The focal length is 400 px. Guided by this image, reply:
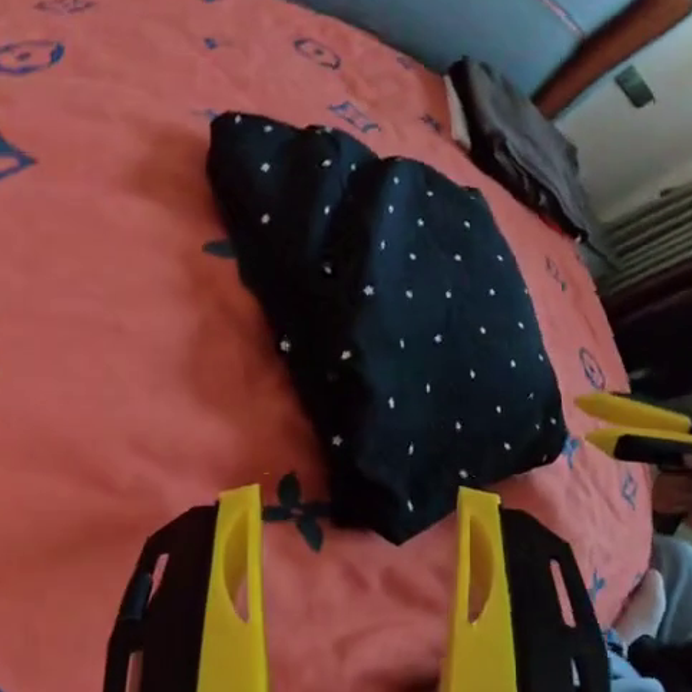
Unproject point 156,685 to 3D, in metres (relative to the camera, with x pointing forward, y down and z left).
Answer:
(0.049, 0.058, 0.036)

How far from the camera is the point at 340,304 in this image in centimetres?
21.3

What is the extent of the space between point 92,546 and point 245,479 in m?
0.076

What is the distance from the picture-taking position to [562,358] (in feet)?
1.533

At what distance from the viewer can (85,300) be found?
0.575ft

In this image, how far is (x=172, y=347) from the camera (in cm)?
18.9

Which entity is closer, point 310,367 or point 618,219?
point 310,367

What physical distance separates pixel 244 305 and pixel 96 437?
108 mm

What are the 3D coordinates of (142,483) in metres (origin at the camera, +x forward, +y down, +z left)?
(0.148, 0.052, 0.085)

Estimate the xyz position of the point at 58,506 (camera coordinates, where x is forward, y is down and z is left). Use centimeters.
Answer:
(12.3, 5.3, 11.3)

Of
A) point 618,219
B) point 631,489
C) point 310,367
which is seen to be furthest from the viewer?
point 618,219

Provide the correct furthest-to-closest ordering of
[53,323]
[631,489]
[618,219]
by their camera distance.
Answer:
[618,219]
[631,489]
[53,323]

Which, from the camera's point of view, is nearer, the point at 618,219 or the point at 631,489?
the point at 631,489

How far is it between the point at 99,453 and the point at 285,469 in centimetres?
8.9

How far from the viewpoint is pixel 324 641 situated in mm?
158

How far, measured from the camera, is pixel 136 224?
0.711 feet

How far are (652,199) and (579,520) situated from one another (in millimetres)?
1584

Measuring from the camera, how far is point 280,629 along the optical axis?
0.149 meters

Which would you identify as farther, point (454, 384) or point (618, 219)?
point (618, 219)

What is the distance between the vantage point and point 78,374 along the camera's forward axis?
155 millimetres

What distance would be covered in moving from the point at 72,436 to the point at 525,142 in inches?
28.56

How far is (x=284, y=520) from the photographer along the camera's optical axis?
0.587ft

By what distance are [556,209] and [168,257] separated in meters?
0.649
